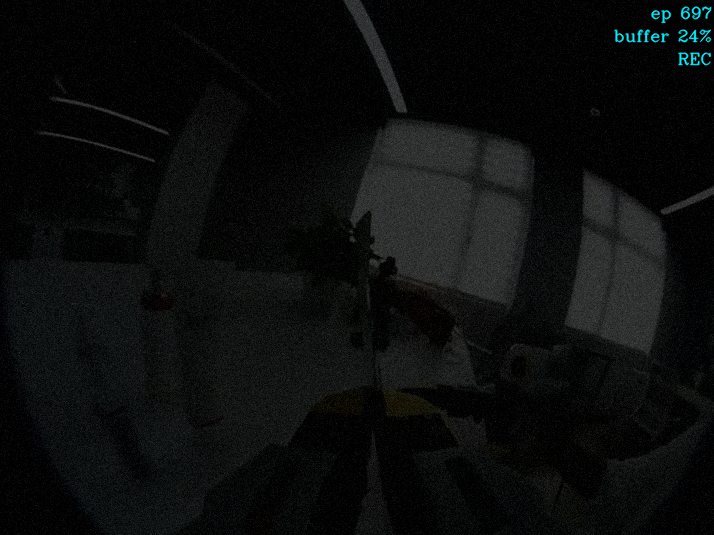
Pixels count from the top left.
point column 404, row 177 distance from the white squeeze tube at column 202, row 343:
2.4 m
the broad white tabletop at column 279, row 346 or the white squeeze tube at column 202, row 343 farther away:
the broad white tabletop
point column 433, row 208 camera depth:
2.1 m
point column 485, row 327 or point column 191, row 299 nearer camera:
point column 191, row 299
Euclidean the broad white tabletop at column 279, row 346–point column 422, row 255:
1.9 m
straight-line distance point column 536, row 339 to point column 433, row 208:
1.5 m
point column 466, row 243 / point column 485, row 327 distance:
0.8 m
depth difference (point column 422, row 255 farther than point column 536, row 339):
0.7 m
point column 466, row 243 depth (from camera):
2.0 m
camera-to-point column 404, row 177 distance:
2.2 m
